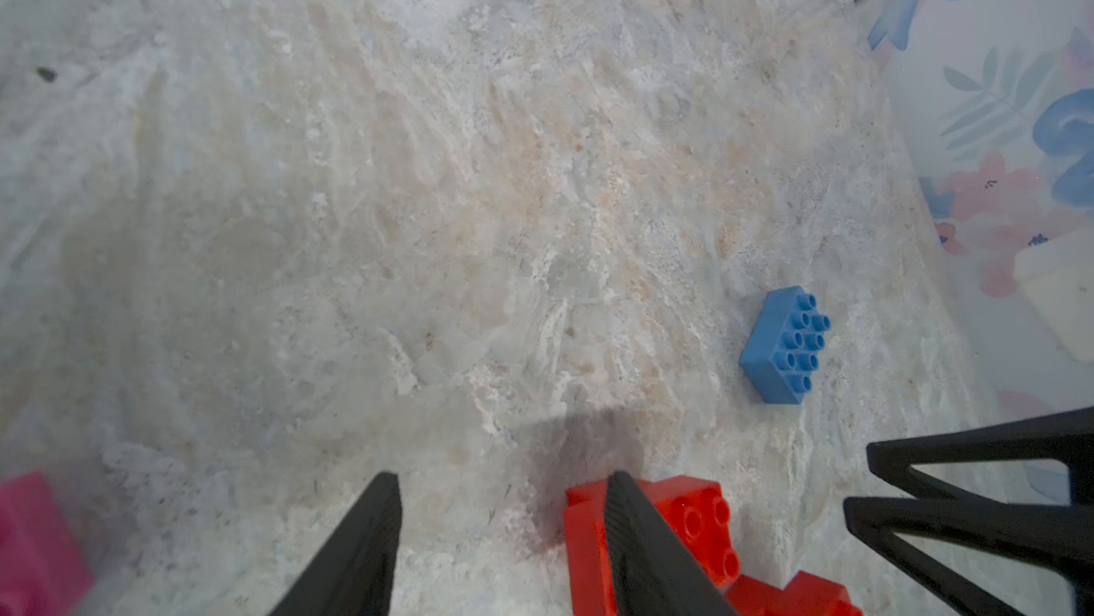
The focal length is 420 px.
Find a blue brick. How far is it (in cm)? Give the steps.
Pixel: (779, 360)
Edges: (765, 401), (804, 291)
Size in the image = √((804 - 765)² + (401 - 291)²) = 117 px
Real size ≈ 6.8 cm
Distance from the camera = focal length · real size / size in the image = 420 · 6.8 / 117 = 24.4 cm
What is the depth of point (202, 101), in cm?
15.0
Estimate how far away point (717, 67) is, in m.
0.322
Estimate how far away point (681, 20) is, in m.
0.315
